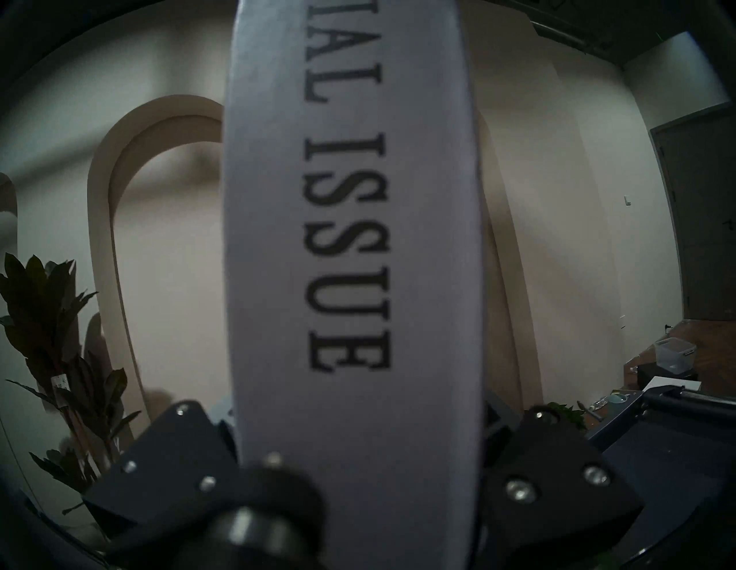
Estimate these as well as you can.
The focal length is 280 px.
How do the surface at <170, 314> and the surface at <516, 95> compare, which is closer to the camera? surface at <170, 314>
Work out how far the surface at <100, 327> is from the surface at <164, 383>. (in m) 0.4
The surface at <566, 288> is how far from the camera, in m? 1.6
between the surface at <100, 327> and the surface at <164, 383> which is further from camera surface at <164, 383>
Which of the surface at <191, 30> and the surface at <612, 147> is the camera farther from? surface at <612, 147>
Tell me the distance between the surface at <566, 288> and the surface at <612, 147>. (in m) 1.8
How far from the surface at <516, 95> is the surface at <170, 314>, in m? 2.4
